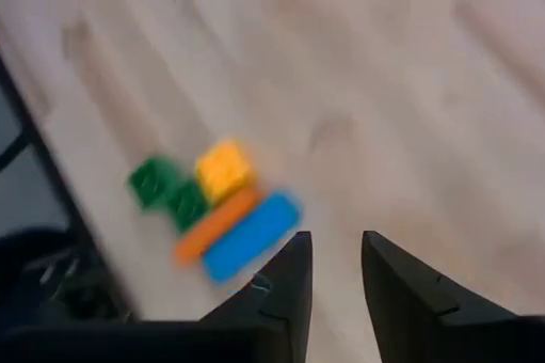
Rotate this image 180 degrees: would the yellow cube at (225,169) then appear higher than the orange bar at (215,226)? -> no
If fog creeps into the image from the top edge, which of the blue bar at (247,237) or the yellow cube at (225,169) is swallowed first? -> the yellow cube
